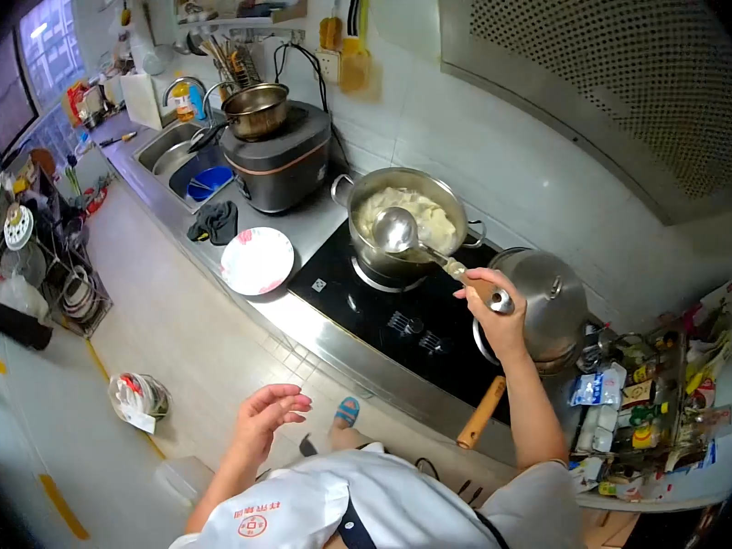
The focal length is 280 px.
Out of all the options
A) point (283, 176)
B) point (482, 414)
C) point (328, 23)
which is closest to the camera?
point (482, 414)

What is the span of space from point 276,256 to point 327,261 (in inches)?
6.35

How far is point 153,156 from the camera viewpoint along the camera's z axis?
1.44 metres

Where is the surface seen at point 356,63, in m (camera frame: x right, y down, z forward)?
(-0.025, -0.531, 0.563)

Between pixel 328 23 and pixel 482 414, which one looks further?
pixel 328 23

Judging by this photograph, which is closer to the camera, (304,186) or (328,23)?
(328,23)

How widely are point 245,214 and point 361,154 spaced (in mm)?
413

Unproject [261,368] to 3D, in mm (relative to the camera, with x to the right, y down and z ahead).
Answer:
(-549, 498, 1350)

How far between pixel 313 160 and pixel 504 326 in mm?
724

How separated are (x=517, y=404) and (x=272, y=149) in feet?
2.45

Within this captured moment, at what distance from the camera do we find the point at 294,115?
0.65 metres

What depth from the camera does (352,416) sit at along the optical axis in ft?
3.92

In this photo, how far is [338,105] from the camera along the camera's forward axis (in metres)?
0.71

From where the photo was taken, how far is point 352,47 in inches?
20.47

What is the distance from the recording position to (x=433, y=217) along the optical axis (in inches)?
26.91

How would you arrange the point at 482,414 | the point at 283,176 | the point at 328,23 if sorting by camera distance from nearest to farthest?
the point at 482,414 → the point at 328,23 → the point at 283,176

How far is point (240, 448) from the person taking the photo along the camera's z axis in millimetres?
293

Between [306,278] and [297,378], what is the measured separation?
30.21 inches

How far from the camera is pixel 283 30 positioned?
545 millimetres

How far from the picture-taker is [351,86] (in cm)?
63.3

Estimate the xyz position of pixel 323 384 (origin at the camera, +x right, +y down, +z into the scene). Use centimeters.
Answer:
(-20.6, 54.0, 129.0)

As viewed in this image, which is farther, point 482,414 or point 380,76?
point 380,76

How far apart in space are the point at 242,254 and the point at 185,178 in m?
0.65
